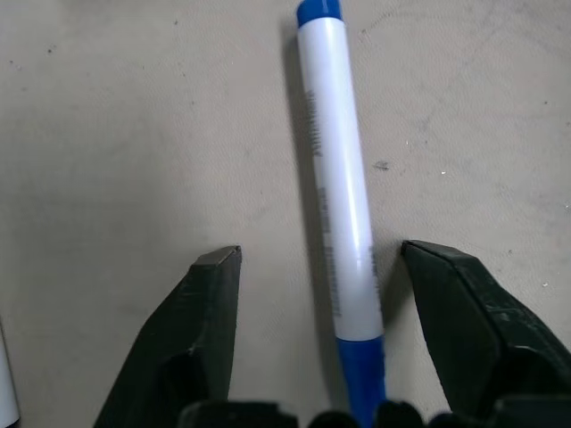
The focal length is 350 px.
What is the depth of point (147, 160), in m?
0.11
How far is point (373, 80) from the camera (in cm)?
10.6
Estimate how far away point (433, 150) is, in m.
0.11
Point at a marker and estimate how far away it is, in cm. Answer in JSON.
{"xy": [322, 37], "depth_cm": 9.6}
